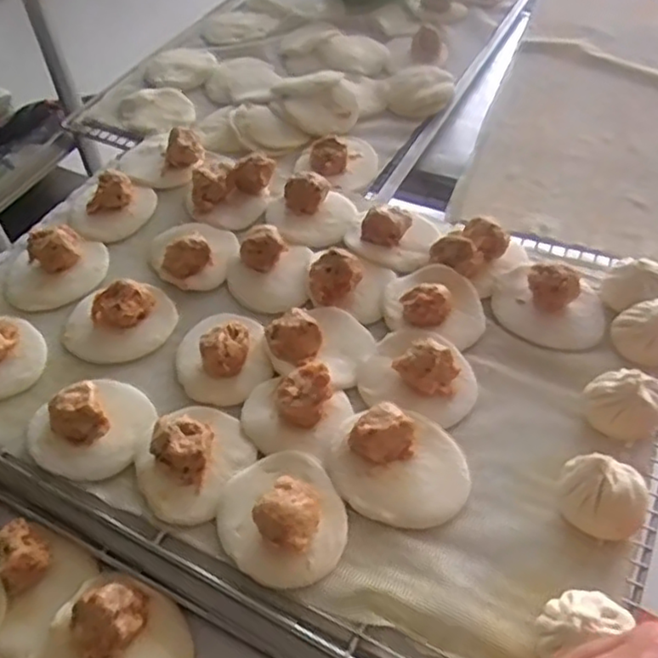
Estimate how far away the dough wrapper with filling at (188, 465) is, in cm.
47.8
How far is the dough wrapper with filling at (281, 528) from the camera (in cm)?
45.0
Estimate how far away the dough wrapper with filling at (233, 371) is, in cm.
54.3
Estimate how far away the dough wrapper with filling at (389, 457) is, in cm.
47.4
